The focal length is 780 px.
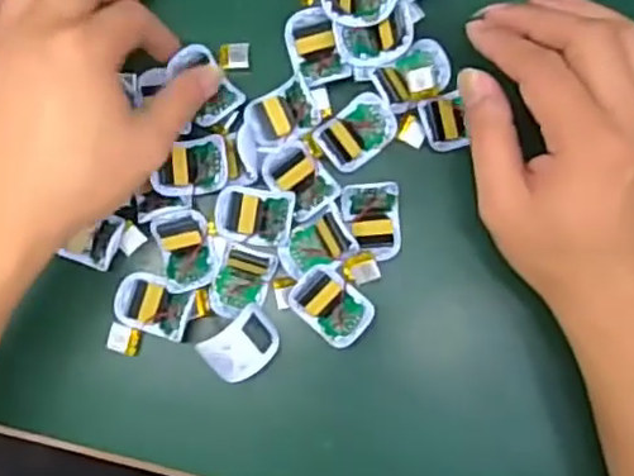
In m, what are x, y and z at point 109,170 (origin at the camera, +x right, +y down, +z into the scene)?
(-0.093, -0.030, 0.346)

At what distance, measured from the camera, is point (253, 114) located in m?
0.431

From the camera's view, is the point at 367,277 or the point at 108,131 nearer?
the point at 108,131

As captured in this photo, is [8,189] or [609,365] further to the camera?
[609,365]

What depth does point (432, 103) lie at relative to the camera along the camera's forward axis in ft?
1.397

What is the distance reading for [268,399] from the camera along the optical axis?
51.3 cm

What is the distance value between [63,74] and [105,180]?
0.164ft

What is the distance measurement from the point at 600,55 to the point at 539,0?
1.94 inches

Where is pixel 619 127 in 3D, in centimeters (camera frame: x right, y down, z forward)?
(13.1, -4.8, 34.6)

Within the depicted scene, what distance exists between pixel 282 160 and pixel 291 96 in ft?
0.124

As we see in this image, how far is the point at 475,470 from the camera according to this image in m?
0.472

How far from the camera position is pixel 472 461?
0.473 meters

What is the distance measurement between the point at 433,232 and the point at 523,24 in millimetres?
156

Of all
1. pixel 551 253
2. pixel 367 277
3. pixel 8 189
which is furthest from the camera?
pixel 367 277

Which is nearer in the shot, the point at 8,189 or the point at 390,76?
the point at 8,189

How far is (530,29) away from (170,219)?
20.4 centimetres

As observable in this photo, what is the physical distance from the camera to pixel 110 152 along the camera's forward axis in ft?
1.129

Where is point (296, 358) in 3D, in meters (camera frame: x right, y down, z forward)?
(-0.013, 0.080, 0.516)

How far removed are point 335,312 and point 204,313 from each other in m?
0.071

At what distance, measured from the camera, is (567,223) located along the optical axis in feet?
1.145

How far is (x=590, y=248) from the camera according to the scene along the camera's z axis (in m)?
0.349

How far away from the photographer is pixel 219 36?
44.4cm

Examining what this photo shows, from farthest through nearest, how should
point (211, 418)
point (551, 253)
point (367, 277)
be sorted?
point (211, 418) > point (367, 277) > point (551, 253)
